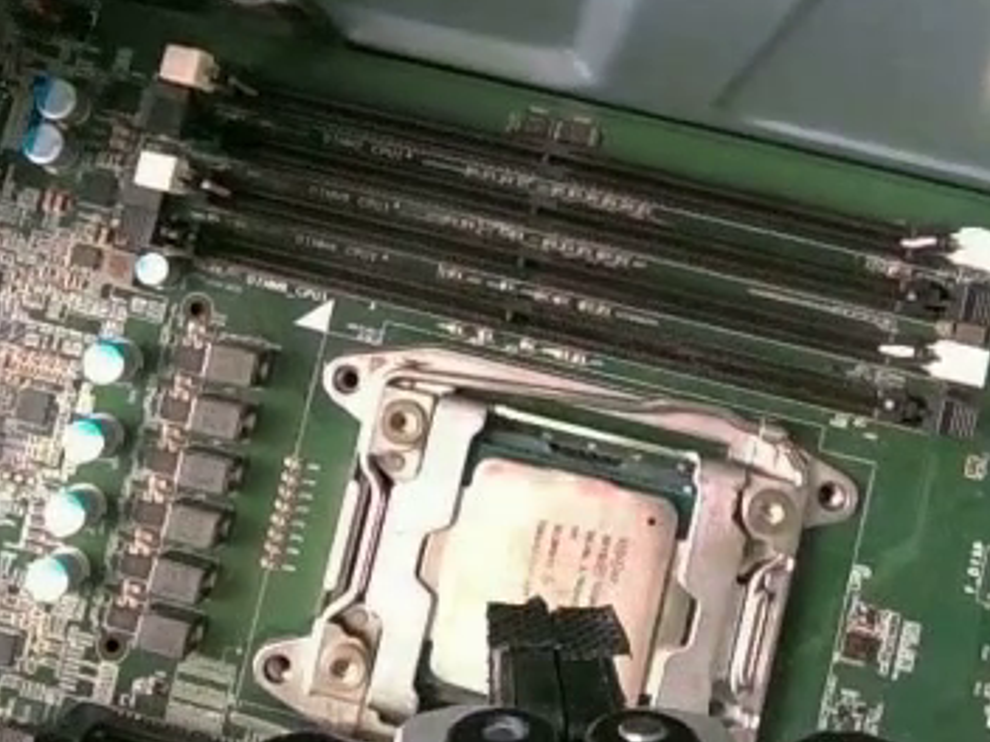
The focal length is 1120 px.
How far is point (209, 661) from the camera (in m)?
0.211
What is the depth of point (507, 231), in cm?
21.4
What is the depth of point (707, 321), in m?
0.211
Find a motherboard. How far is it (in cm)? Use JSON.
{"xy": [293, 349], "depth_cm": 21.5}
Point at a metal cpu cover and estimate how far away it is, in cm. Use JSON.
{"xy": [431, 518], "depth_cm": 20.4}
